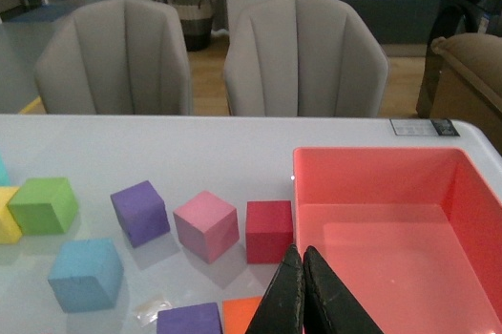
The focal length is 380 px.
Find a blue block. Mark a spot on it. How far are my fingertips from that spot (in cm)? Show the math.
Where the fingertips would meet: pixel (300, 258), depth: about 10.0 cm
Blue block: pixel (85, 275), depth: about 41.9 cm
Ahead = object depth - fingertip depth = 41.9 - 10.0 = 31.9 cm
Right of the fingertips: about -21.3 cm
Down from the fingertips: about 9.1 cm
Total distance = sqrt(ahead^2 + right^2 + down^2) = sqrt(31.9^2 + (-21.3)^2 + 9.1^2) = 39.4 cm
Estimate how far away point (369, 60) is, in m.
1.045
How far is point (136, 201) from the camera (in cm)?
52.4
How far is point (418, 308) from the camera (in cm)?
44.9
